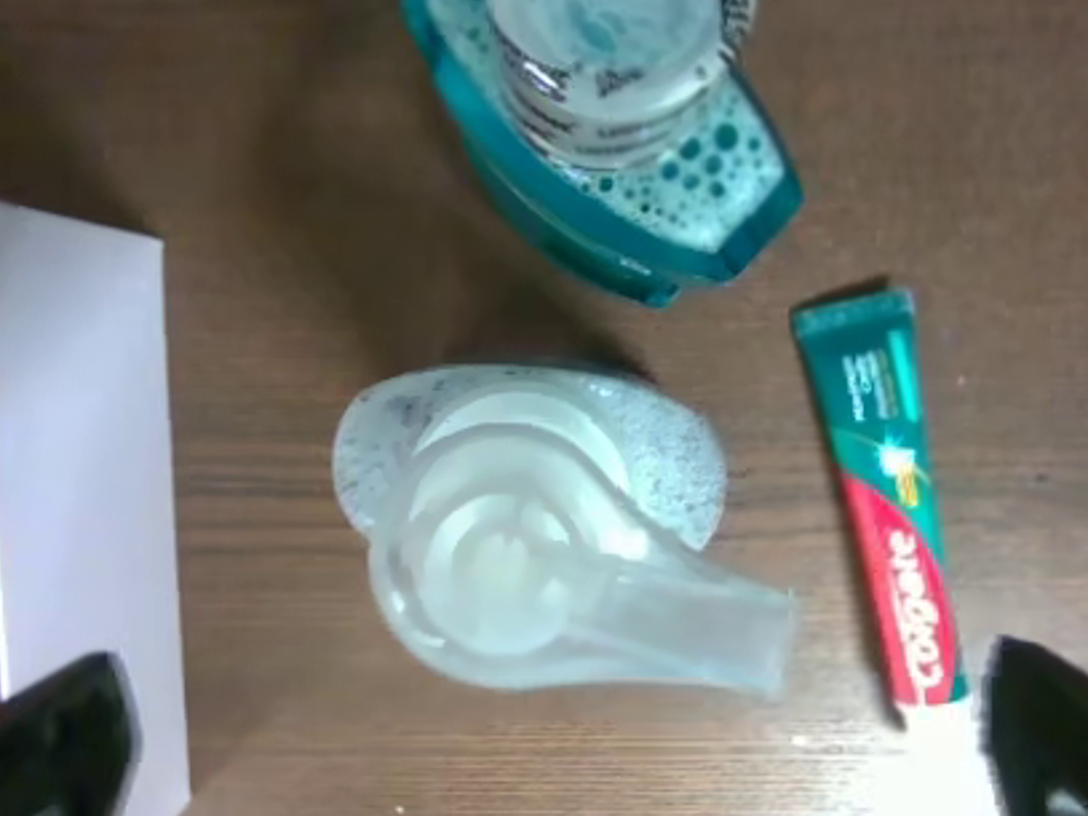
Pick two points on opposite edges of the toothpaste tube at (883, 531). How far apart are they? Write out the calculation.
Actual span ≈ 13.2 cm
Edge pixels: (851, 301), (911, 727)
Span in pixels = sqrt((911 - 851)^2 + (727 - 301)^2) = 430 px
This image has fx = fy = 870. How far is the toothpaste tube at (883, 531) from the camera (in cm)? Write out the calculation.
Depth = focal length * actual span / span in pixels = 870 * 13.2 / 430 = 26.7 cm
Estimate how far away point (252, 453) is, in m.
0.282
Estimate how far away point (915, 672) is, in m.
0.258
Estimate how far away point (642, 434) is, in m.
0.171
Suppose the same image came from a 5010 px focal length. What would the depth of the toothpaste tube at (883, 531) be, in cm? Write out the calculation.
Depth = focal length * actual span / span in pixels = 5010 * 13.2 / 430 = 153.8 cm
